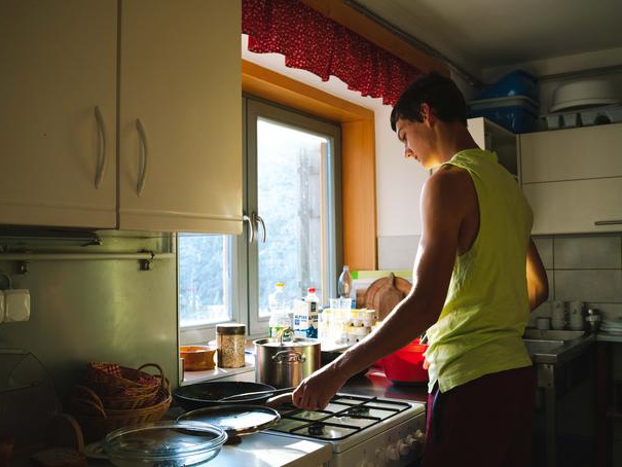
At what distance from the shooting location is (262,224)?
2.67 meters

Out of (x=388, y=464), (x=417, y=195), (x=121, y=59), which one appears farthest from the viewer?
(x=417, y=195)

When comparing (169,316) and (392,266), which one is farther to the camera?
(392,266)

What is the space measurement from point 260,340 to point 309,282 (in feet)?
3.37

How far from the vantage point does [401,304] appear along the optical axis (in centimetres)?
140

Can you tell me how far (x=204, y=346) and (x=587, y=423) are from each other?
7.82 feet

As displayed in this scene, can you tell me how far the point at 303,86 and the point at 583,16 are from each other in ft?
4.81

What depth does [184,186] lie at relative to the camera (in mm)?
1467

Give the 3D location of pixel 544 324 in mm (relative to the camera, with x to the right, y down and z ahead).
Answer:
(1272, 496, 3428)

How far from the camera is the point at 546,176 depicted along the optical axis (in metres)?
3.34

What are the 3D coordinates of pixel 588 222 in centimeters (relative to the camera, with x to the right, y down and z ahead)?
(143, -6, 323)

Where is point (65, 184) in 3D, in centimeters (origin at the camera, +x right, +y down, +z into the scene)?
(-46, -9, 120)

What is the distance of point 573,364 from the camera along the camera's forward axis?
2.83 metres

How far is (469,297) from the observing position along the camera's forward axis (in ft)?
4.85

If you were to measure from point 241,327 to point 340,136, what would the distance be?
60.0 inches

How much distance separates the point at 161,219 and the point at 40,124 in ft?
1.11

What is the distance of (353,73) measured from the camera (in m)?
2.55

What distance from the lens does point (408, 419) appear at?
1.72 meters

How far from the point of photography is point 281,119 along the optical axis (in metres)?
2.82

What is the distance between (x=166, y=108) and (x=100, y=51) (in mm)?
196

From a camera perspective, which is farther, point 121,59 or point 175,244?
point 175,244

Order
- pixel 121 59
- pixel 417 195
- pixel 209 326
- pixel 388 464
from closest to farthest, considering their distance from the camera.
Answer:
1. pixel 121 59
2. pixel 388 464
3. pixel 209 326
4. pixel 417 195
